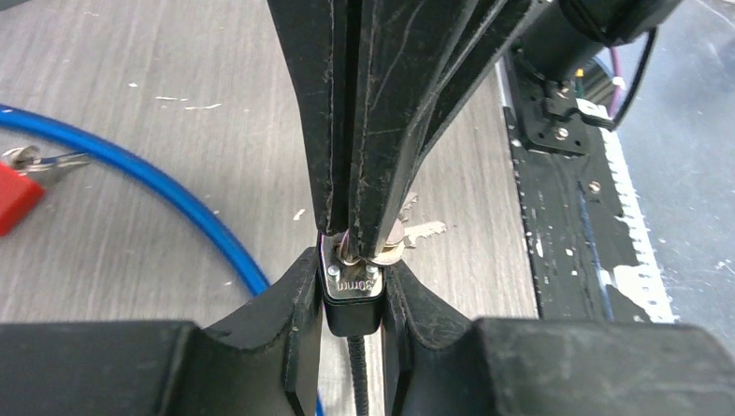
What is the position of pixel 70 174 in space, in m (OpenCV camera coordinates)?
(-0.170, -0.019, 0.224)

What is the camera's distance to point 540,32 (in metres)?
0.36

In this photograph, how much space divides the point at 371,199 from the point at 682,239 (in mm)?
404

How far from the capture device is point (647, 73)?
468 mm

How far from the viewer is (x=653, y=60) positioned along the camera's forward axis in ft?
1.59

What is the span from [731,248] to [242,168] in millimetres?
450

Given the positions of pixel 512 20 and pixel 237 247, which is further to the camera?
pixel 237 247

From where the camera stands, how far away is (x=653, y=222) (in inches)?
14.49

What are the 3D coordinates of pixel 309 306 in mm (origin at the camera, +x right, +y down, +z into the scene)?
(-15, 25, 102)

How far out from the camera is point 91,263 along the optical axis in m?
0.21

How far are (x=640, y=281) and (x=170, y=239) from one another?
0.36 meters

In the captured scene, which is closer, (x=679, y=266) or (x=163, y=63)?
(x=163, y=63)

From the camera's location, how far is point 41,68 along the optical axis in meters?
0.24

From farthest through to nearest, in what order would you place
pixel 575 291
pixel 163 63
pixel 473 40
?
1. pixel 575 291
2. pixel 163 63
3. pixel 473 40

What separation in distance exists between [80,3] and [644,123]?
0.51m

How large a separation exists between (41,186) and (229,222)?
0.333ft

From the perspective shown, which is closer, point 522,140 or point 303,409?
point 303,409

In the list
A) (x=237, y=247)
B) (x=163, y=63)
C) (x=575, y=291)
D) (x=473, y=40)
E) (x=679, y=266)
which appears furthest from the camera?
(x=679, y=266)

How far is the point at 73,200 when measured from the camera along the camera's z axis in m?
0.22

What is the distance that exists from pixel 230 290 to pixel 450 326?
0.588 ft

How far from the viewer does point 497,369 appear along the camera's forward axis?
0.116 ft

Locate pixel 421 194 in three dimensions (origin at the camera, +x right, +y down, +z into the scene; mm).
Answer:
(39, -10, 299)

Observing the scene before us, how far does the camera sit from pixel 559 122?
0.37 metres
